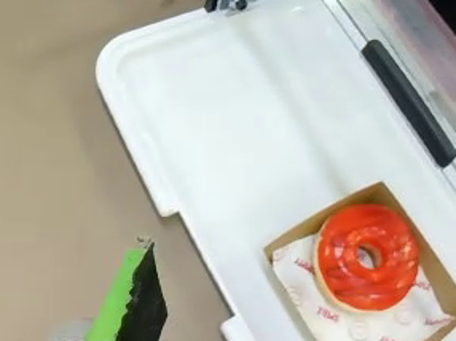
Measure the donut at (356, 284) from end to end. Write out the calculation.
Physical span ~ 9.0 cm
Endpoints: (366, 204), (366, 309)
Span in the image = 309 - 204 = 105 px
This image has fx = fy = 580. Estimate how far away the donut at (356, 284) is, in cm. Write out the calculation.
Distance = focal length * physical span / span in the image = 580 * 9.0 / 105 = 49.7 cm
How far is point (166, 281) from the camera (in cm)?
45.1
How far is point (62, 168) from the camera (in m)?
0.476
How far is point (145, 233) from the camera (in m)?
0.467
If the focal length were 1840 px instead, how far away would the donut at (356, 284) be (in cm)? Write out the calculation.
Distance = focal length * physical span / span in the image = 1840 * 9.0 / 105 = 157.7 cm
